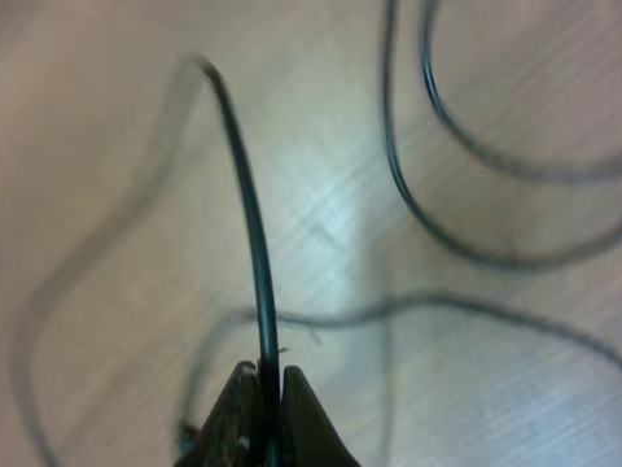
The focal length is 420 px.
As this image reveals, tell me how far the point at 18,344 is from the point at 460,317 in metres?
0.348

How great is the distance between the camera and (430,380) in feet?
0.904

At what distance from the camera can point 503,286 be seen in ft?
0.860

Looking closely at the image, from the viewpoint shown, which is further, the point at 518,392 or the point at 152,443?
the point at 152,443

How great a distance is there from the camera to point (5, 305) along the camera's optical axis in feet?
1.097

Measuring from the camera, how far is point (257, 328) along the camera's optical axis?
29.3cm

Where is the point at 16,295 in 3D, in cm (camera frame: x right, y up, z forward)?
(-24.6, -5.1, 33.1)

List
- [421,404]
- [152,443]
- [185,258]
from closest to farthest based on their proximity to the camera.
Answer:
1. [421,404]
2. [185,258]
3. [152,443]

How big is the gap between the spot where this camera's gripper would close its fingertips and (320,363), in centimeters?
20.1

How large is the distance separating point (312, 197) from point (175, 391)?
179 mm

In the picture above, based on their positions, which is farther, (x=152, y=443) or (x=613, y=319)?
(x=152, y=443)

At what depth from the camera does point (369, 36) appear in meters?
0.262

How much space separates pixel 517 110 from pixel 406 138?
0.063 metres

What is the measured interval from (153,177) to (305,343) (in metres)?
0.160

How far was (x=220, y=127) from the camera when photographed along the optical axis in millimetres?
285

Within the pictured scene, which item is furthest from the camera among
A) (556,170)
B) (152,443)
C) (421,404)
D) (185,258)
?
(152,443)

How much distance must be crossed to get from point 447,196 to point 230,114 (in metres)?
0.151

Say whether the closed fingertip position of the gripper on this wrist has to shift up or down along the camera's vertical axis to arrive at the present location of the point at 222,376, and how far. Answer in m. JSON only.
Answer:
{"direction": "down", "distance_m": 0.070}

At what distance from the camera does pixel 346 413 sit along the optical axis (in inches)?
11.32

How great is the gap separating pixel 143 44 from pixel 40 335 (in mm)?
246

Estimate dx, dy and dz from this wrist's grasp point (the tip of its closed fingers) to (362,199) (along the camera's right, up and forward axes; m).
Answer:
(0.040, 0.056, 0.178)

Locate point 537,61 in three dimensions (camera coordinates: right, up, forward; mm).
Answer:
(128, 98, 248)

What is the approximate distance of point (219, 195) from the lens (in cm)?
29.0

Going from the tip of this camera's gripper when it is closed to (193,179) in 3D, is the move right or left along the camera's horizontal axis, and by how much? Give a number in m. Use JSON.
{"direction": "left", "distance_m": 0.076}

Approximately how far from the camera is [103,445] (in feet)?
1.077

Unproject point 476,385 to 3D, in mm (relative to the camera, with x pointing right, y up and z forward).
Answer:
(103, -95, 271)

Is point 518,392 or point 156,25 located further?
point 156,25
